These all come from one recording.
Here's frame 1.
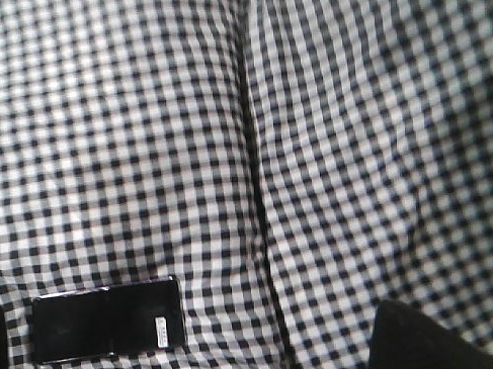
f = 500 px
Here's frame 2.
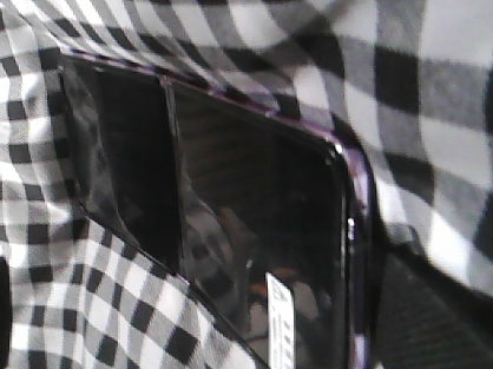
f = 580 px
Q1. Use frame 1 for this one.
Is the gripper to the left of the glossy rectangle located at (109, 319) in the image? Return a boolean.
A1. false

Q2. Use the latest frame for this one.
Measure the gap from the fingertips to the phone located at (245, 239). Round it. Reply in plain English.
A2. My estimate: 4 centimetres.

